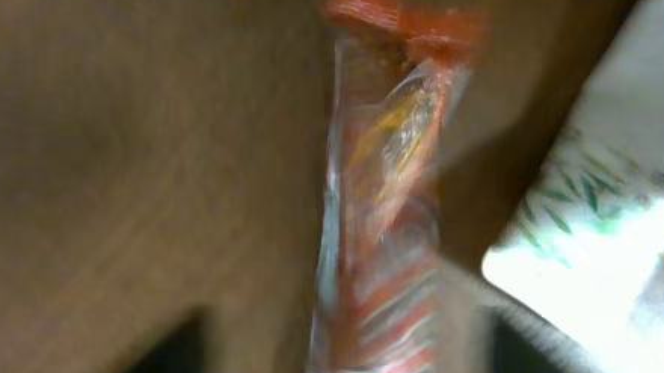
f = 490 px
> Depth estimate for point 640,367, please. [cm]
The depth is 22.4 cm.
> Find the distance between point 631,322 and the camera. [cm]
About 22.3 cm.
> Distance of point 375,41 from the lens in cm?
Its depth is about 20.0 cm.
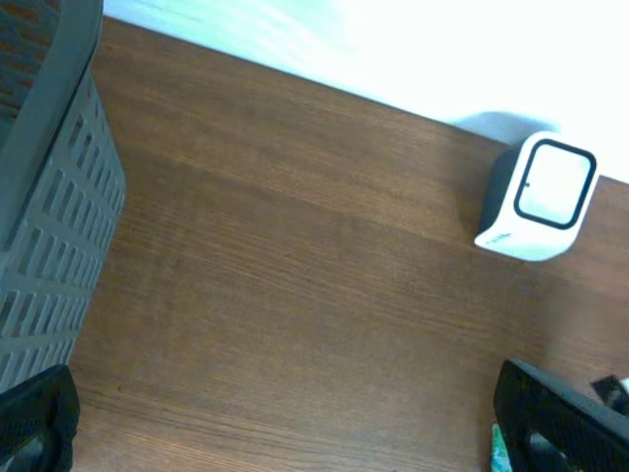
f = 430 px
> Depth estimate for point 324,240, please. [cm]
The depth is 48.6 cm.
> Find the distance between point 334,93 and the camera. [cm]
About 52.7 cm.
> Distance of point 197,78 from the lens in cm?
Its depth is about 50.1 cm.
